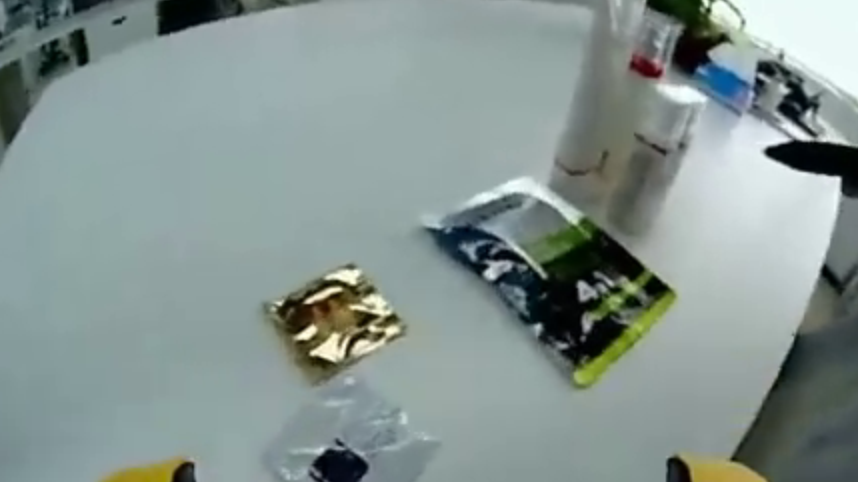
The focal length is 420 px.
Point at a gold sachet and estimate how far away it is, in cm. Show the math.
Position in the image: (335, 319)
Edge pixels: (293, 343), (380, 294)
Apparent span = sqrt((380 - 293)**2 + (343 - 294)**2) = 100 px
Real span ~ 5.9 cm
Depth = focal length * real span / apparent span = 420 * 5.9 / 100 = 24.8 cm
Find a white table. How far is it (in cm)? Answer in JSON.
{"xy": [139, 193], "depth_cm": 31.0}
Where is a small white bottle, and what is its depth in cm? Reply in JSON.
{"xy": [655, 157], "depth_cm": 25.6}
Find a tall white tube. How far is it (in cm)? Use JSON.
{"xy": [603, 93], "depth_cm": 25.5}
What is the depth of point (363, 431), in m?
0.20
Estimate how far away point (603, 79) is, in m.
0.25
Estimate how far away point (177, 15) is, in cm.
216.2
